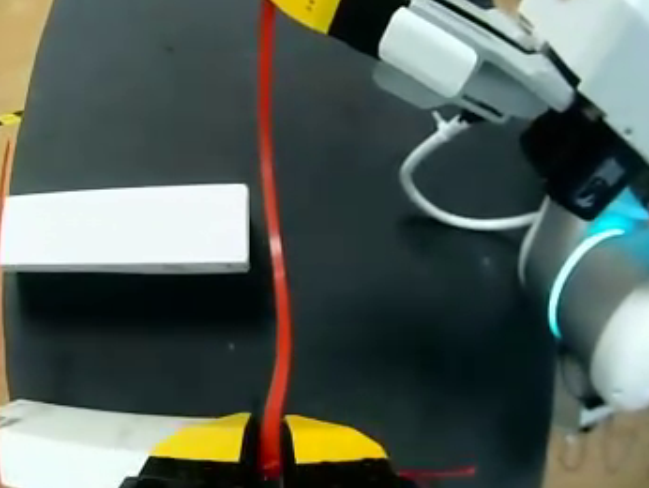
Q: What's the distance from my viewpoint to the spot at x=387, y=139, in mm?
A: Around 454 millimetres
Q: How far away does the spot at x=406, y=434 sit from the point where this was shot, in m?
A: Around 0.410 metres
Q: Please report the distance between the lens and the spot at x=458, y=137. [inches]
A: Around 18.6 inches
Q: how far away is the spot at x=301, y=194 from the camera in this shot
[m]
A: Around 0.426 metres
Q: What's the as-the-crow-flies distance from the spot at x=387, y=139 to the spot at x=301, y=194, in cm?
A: Around 12.4 centimetres
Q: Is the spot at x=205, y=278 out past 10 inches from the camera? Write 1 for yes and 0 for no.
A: 1
